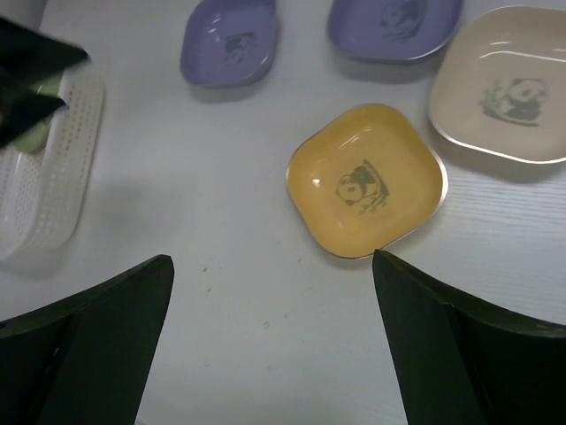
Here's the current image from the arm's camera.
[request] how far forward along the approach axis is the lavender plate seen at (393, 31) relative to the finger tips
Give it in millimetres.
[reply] Around 338 millimetres to go.
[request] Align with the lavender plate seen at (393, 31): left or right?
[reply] Looks like right.
